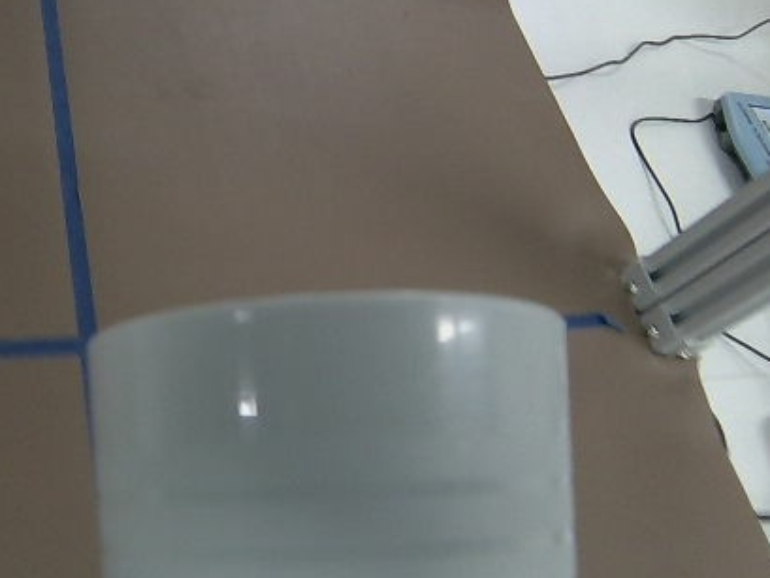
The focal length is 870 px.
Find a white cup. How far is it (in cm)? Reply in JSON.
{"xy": [336, 473], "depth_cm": 9.9}
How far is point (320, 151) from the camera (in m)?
0.569
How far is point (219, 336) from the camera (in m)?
0.103
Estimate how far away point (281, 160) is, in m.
0.552
